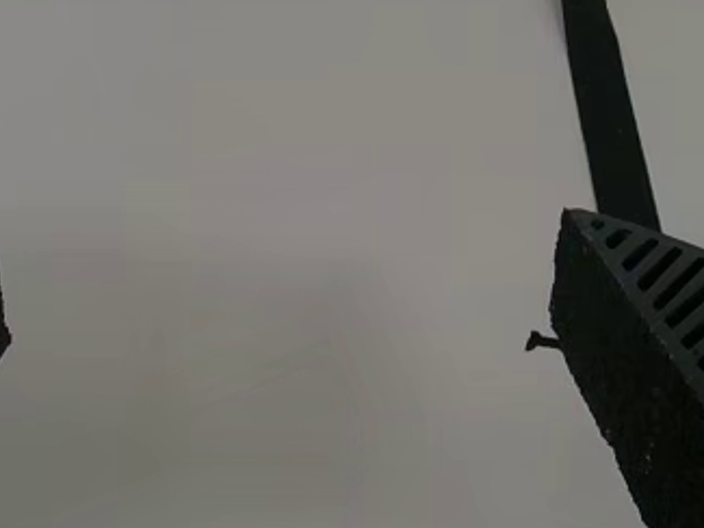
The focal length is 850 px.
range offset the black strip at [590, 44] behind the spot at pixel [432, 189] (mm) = 54
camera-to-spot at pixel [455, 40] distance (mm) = 409
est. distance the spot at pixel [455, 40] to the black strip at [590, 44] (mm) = 64
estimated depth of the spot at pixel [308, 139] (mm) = 370
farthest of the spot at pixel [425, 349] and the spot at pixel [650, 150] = spot at pixel [650, 150]
